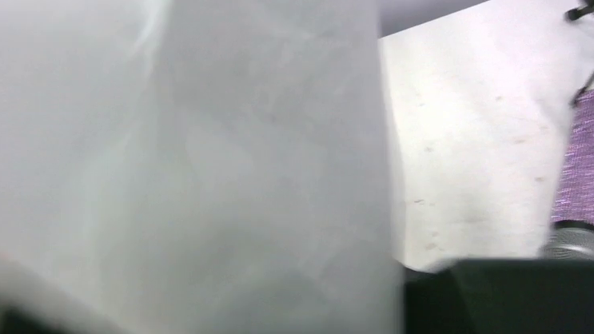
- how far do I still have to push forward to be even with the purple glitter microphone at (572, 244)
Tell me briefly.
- About 0.059 m along the axis.
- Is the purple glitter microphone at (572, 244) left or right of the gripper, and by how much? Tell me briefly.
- 0.288 m right or so.
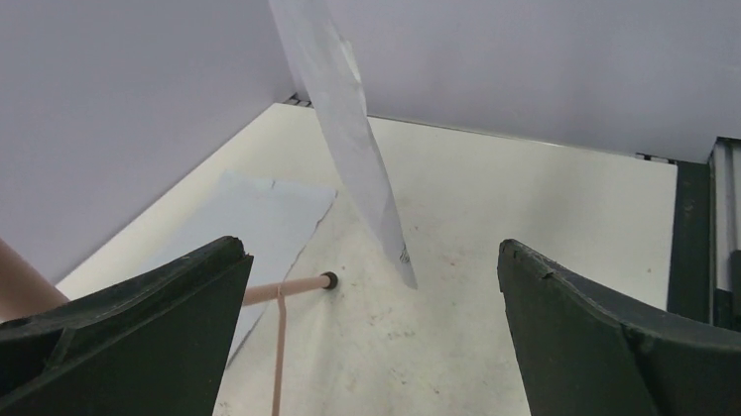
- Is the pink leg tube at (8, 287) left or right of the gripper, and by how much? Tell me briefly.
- 0.125 m left or so.
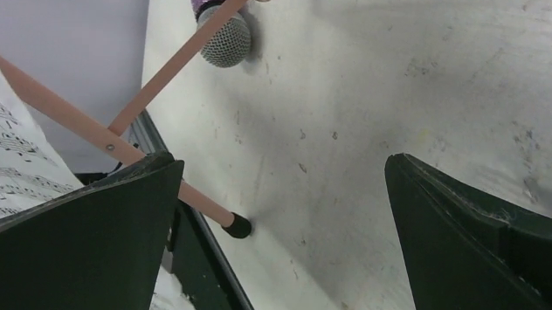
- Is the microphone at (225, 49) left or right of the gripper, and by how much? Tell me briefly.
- 0.051 m left or so.
